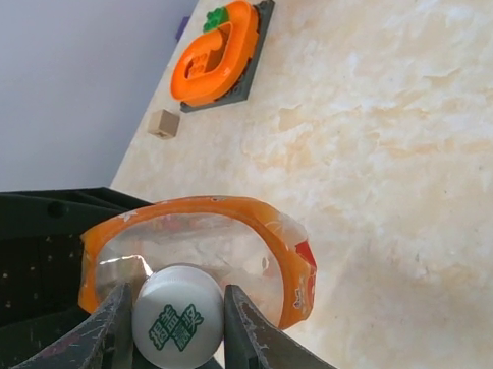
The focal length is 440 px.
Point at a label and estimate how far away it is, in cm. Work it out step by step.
Position in the image: (173, 326)
Opposite edges: (161, 349), (190, 303)
Size in pixels = √((190 - 161)² + (349 - 303)²) = 54 px
Actual size ≈ 1.6 cm
Distance from the camera = focal length · actual size / size in pixels = 440 · 1.6 / 54 = 13.0 cm
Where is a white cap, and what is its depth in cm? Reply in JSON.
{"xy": [179, 301], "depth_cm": 13.2}
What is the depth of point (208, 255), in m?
0.18
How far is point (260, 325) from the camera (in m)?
0.10
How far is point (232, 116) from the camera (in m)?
0.53
